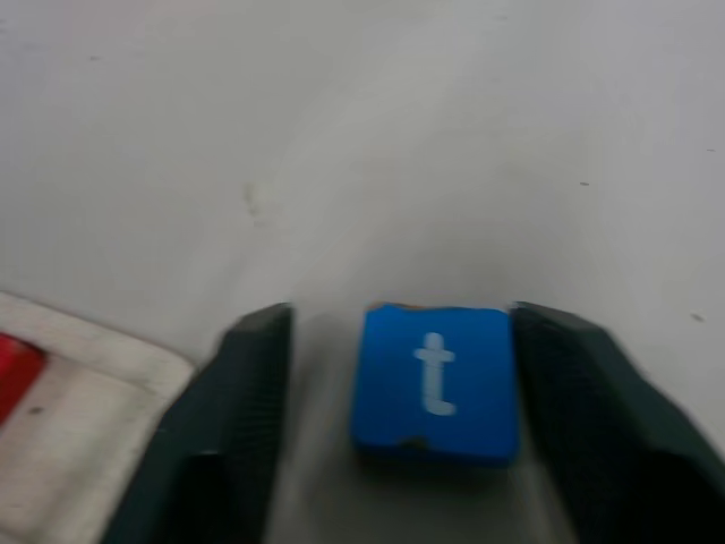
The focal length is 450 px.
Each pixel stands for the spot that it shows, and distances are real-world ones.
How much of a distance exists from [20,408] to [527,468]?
0.11 meters

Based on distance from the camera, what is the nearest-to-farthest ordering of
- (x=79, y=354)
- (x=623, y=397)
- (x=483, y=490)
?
1. (x=623, y=397)
2. (x=483, y=490)
3. (x=79, y=354)

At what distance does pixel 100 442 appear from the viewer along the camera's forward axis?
0.312 ft

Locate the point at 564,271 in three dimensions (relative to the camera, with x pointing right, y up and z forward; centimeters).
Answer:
(5.1, 0.0, 11.0)

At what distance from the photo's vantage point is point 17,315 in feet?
0.38

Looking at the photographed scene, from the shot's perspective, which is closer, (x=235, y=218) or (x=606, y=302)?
(x=606, y=302)

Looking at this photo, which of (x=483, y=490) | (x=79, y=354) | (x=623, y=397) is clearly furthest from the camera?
(x=79, y=354)

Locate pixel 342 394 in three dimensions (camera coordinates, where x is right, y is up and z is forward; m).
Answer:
(-0.003, -0.027, 0.100)

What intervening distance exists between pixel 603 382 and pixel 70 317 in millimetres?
120

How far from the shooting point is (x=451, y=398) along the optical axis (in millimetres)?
86

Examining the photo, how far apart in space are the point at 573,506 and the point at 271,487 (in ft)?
0.17

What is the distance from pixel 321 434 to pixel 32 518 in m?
0.06

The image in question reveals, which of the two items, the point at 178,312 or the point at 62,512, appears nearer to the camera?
the point at 62,512

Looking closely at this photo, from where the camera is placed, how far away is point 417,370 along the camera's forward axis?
0.297ft

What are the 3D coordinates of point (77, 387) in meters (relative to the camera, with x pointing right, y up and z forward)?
(-0.065, -0.027, 0.102)

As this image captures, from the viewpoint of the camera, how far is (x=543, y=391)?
0.09m

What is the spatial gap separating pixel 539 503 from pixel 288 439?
5.1 cm

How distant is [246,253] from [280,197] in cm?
2.1

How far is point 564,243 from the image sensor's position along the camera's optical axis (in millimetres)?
114

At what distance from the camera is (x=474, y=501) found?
0.280 ft

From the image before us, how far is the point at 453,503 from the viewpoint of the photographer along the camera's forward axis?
0.09 m

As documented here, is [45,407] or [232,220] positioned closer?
[45,407]

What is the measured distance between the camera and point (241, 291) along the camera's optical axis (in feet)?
0.38
